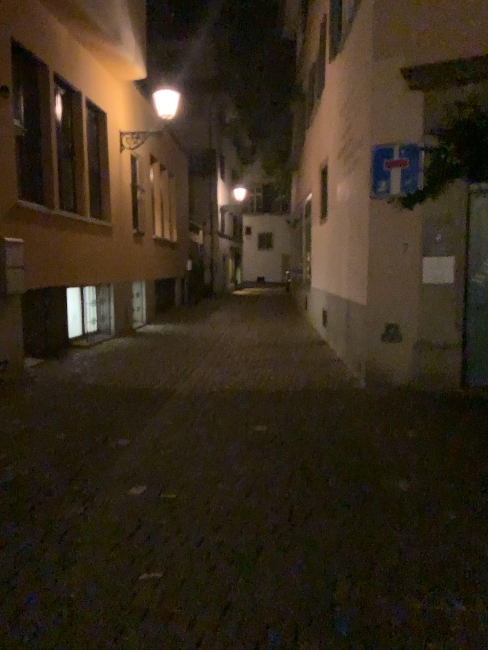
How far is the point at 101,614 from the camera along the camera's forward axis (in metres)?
2.22

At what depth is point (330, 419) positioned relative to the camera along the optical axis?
471cm

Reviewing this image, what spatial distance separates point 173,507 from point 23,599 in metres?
0.99

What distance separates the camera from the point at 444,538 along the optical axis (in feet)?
8.99

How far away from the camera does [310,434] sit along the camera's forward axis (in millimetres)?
4336

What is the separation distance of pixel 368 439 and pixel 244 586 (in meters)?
2.04

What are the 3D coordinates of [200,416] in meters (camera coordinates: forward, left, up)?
(4.90, 0.39, -0.91)

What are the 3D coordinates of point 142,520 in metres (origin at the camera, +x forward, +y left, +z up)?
(3.00, 0.57, -1.14)

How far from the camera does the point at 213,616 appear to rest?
2.20 m

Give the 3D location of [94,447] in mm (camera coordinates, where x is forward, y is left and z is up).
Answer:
(4125, 1151, -998)

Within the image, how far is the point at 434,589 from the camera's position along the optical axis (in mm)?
2357

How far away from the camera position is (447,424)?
4418 millimetres

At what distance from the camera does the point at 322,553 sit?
8.68ft

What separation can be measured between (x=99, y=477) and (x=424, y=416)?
2.77 m

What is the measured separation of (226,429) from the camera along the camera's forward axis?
4.52m

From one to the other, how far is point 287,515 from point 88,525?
1104 mm
